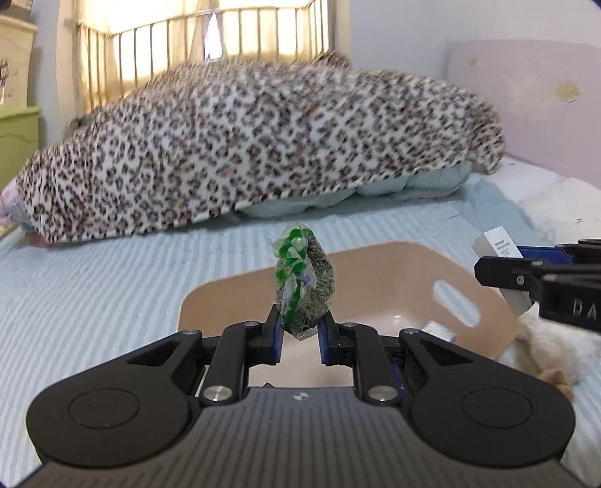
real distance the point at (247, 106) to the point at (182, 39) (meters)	1.46
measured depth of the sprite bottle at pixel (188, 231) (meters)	no sprite bottle visible
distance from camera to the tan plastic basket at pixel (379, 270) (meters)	0.35
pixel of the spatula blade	no spatula blade in view
